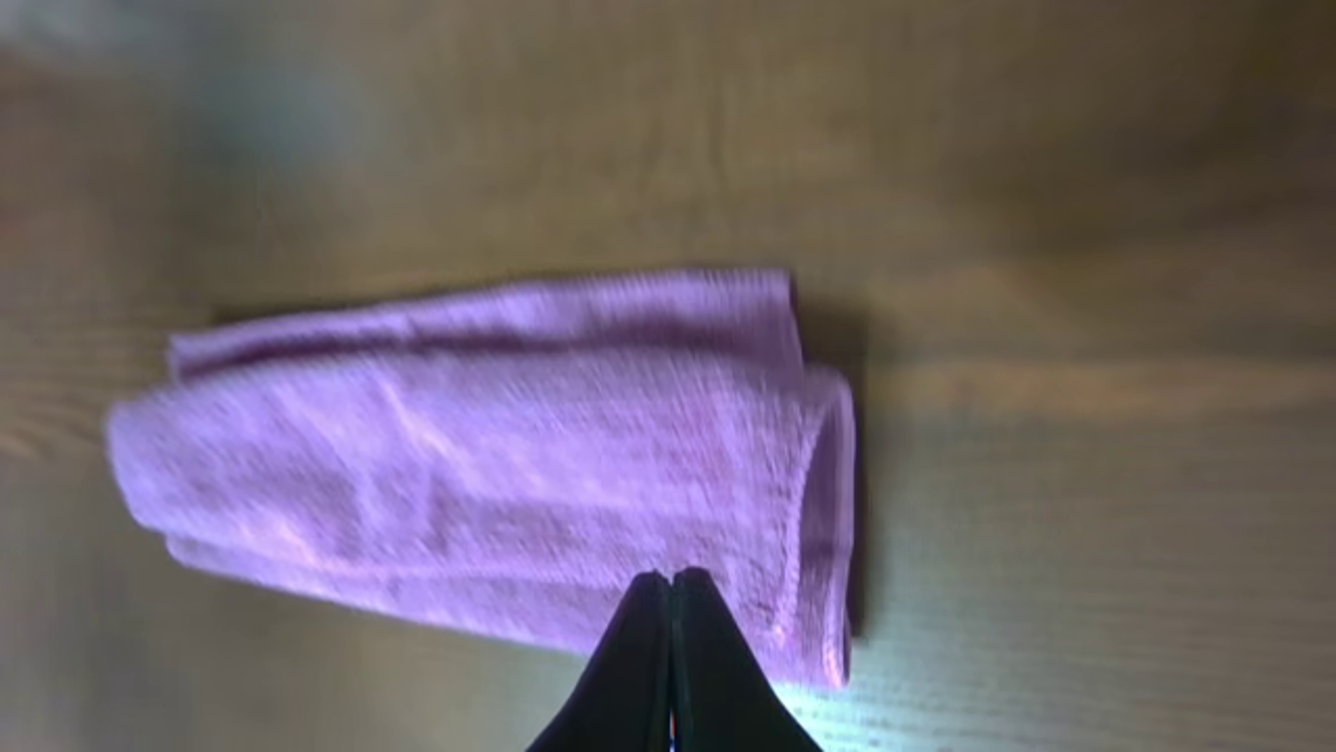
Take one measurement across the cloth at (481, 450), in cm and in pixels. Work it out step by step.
True size ~ 12.3 cm
Edge pixels: (481, 291), (481, 633)
Apparent size = 633 - 291 = 342 px
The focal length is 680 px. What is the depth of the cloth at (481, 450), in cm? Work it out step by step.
Distance from the camera = focal length * true size / apparent size = 680 * 12.3 / 342 = 24.5 cm
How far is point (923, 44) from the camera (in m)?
0.19
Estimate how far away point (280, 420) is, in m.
0.27
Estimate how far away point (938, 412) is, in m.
0.19
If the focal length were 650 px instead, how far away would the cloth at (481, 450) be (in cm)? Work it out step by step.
Distance from the camera = focal length * true size / apparent size = 650 * 12.3 / 342 = 23.4 cm
